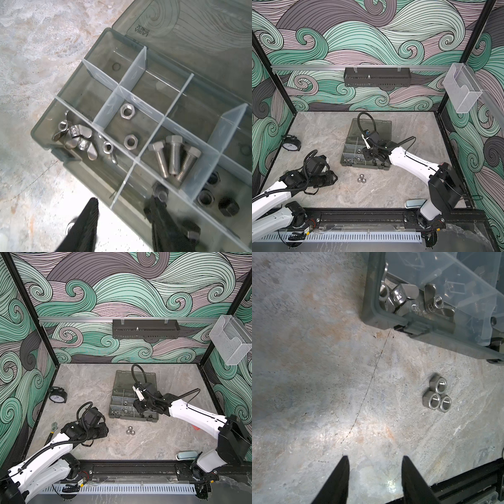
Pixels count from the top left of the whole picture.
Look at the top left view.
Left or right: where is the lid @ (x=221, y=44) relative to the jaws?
Right.
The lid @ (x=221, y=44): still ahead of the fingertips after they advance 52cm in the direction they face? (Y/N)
N.
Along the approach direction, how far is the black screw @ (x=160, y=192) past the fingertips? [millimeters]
74mm.
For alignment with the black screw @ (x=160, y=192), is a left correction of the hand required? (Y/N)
N.
